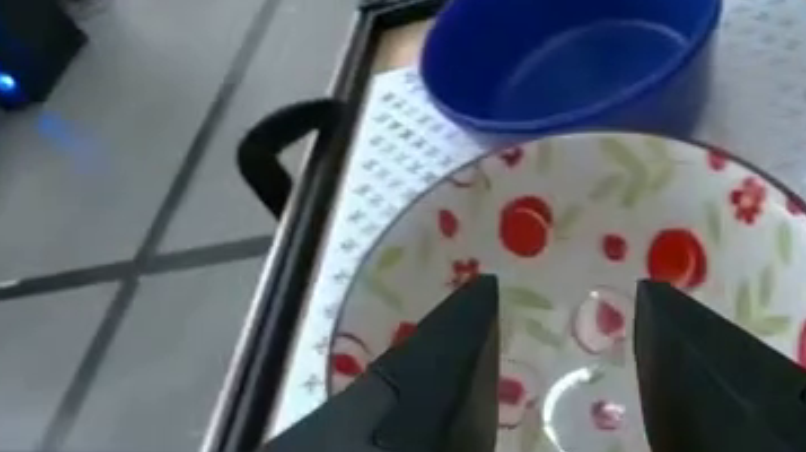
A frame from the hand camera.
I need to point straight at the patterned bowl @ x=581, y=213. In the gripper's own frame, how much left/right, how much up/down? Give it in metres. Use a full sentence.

The alignment correction needed for the patterned bowl @ x=581, y=213 in the gripper frame is 0.009 metres to the right and 0.022 metres down.

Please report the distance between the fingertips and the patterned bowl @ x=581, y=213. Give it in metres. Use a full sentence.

The patterned bowl @ x=581, y=213 sits 0.101 metres from the gripper's fingertips.

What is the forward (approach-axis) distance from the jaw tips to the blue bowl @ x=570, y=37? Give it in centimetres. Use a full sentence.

Ignoring sideways offset, the blue bowl @ x=570, y=37 is ahead of the fingertips along the gripper's axis by 24.5 centimetres.

